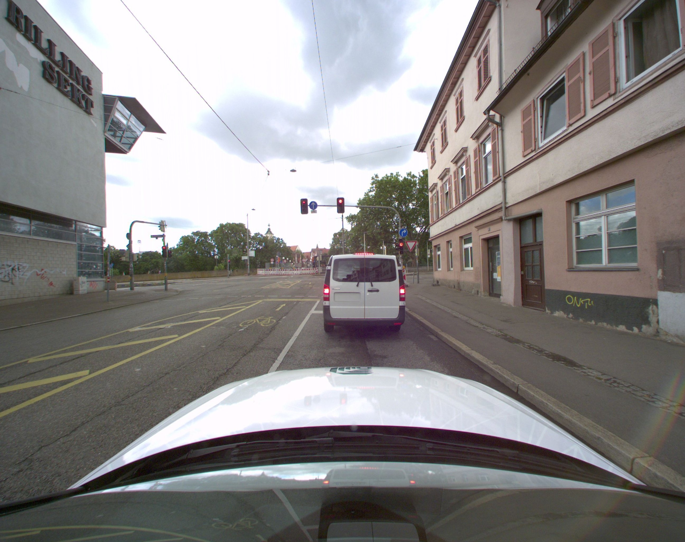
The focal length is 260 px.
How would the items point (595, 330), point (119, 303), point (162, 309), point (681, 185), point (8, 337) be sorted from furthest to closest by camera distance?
point (119, 303) → point (162, 309) → point (8, 337) → point (595, 330) → point (681, 185)

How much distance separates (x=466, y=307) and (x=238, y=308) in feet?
27.5

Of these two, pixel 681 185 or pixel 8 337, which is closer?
pixel 681 185

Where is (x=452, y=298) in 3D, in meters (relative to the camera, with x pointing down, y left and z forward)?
(1.27, -4.62, 11.27)

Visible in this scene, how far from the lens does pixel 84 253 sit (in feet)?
57.2

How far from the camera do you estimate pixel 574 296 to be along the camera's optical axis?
6.60 m

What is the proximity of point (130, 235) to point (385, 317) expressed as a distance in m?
24.5

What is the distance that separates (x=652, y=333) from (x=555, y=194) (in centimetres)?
393

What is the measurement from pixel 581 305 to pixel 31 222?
24.6 meters

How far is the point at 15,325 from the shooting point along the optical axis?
820 cm

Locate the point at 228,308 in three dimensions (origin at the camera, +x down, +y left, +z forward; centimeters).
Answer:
(146, 452, 978)

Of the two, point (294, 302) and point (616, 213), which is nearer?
point (616, 213)

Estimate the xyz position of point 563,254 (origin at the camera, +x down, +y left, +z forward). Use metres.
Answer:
(-0.40, -5.87, 6.96)

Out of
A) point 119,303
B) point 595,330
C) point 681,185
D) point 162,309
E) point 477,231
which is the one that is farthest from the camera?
point 119,303

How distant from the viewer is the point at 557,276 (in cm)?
717

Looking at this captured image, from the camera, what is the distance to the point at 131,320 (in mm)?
8169

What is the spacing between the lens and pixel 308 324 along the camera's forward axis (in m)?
7.15

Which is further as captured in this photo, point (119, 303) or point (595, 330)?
point (119, 303)

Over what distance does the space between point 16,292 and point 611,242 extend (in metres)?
24.1

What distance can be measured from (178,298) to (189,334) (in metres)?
9.77

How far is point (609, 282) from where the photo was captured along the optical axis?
5756mm

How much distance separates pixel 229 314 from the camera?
8.62 metres

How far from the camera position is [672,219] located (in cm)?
461
